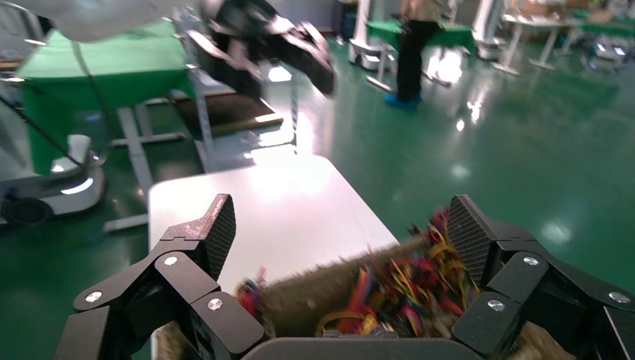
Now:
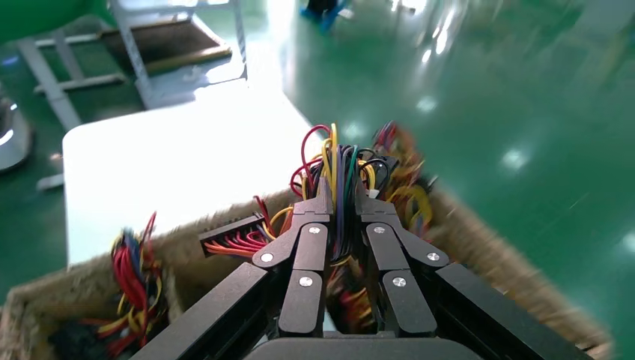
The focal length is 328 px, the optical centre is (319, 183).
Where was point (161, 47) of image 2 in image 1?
[224, 113]
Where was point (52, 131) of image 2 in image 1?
[125, 180]
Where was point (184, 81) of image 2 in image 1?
[241, 143]
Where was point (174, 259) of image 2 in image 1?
[272, 307]
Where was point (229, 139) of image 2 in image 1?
[287, 201]
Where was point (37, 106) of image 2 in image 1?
[113, 158]
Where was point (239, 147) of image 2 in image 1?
[295, 209]
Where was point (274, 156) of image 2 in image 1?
[326, 219]
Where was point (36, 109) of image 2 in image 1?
[112, 160]
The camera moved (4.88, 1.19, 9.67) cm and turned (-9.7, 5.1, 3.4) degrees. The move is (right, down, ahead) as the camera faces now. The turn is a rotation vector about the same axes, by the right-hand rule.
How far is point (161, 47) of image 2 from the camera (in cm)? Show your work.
In image 1: (224, 113)
Lens distortion: small
Corrected for the turn = (224, 113) rotated by (9.7, -5.1, -3.4) degrees = (179, 56)
Shift in x = 179 − 161 = 18 px
Pixels from centre = 179 − 319 = -140 px
Depth = (focal length × move right − pixels from centre × move ahead) ÷ shift = (328 × 4.88 − (-140) × 9.67) ÷ 18 = (1600.64 − (-1353.8)) ÷ 18 = 2954.44 ÷ 18 = 164.1 cm
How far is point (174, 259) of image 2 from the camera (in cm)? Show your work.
In image 1: (272, 307)
Lens distortion: small
Corrected for the turn = (272, 307) rotated by (9.7, -5.1, -3.4) degrees = (250, 251)
Shift in x = 250 − 174 = 76 px
Pixels from centre = 250 − 319 = -69 px
Depth = (focal length × move right − pixels from centre × move ahead) ÷ shift = (328 × 4.88 − (-69) × 9.67) ÷ 76 = (1600.64 − (-667.23)) ÷ 76 = 2267.87 ÷ 76 = 29.8 cm
